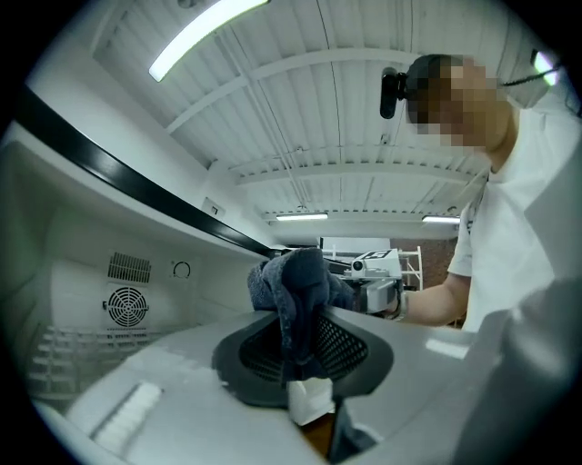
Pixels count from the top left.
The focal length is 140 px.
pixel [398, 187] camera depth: 205 cm.
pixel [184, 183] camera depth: 164 cm.
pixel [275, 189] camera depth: 272 cm.
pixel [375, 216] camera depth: 301 cm.
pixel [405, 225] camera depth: 290 cm.
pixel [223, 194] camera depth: 228 cm.
